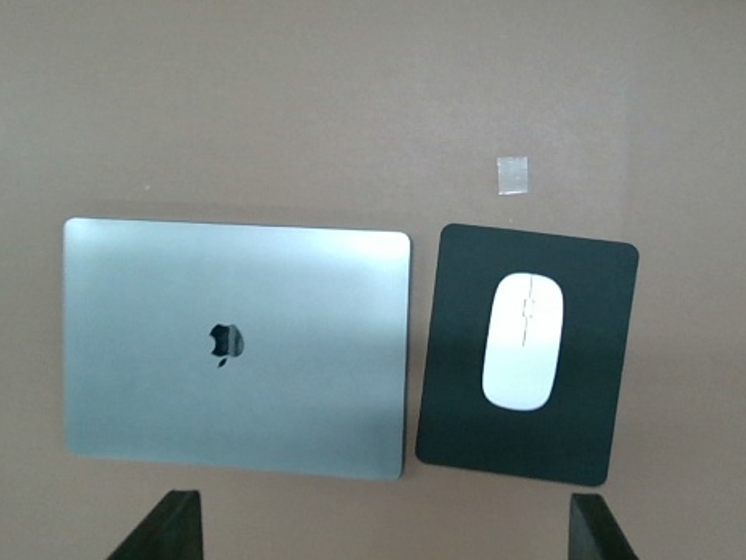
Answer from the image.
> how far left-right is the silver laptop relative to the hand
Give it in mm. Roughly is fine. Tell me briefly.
Roughly 161 millimetres to the left.
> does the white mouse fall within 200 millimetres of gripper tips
no
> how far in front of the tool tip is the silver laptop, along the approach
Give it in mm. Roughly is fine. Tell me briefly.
Still 364 millimetres.
